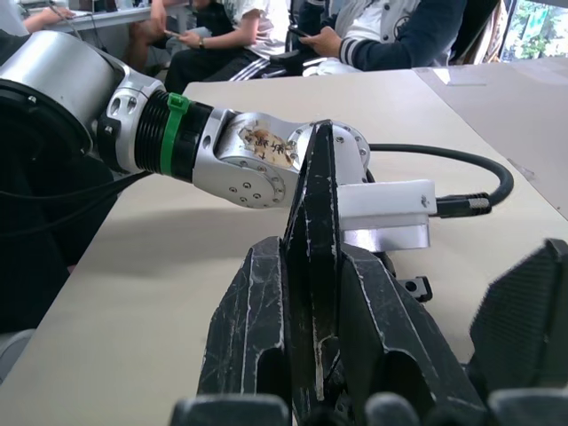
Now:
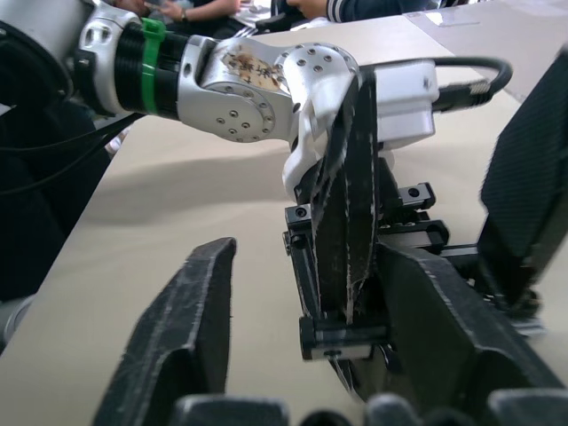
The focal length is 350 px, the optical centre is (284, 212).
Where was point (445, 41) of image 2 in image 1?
[454, 103]
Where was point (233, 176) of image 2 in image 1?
[236, 231]
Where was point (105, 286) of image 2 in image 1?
[98, 343]
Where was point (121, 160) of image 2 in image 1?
[123, 204]
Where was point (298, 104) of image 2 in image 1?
hidden
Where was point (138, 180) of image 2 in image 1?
[141, 226]
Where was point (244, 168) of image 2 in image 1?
[248, 223]
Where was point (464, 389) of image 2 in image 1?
on the gripper
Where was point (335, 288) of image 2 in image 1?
on the gripper
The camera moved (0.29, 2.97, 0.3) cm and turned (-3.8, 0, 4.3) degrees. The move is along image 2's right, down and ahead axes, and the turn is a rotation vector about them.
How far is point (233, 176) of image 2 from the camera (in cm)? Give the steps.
In image 1: (236, 231)
Lens distortion: small
Without the rotation = (236, 231) rotated by (3.8, 0, -4.3) degrees = (237, 211)
Shift in y = 211 - 176 = 35 px
Pixels from centre = 211 - 212 = -1 px
Depth = (focal length · move down - pixels from centre · move ahead) / shift = (350 · 2.97 - (-1) · 0.3) / 35 = (1039.5 - (-0.3)) / 35 = 1039.8 / 35 = 29.7 cm
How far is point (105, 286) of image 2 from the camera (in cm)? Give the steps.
In image 1: (98, 343)
Lens distortion: small
Without the rotation = (98, 343) rotated by (3.8, 0, -4.3) degrees = (112, 330)
Shift in y = 330 - 286 = 44 px
Pixels from centre = 330 - 212 = 118 px
Depth = (focal length · move down - pixels from centre · move ahead) / shift = (350 · 2.97 - 118 · 0.3) / 44 = (1039.5 - 35.4) / 44 = 1004.1 / 44 = 22.8 cm
